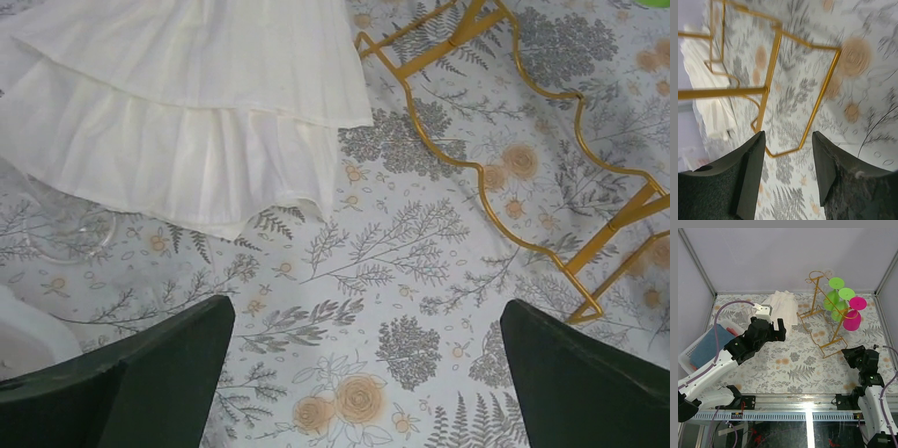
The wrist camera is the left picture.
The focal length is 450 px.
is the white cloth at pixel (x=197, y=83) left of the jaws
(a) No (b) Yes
b
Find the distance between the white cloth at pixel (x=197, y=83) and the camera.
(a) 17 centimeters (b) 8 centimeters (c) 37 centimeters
c
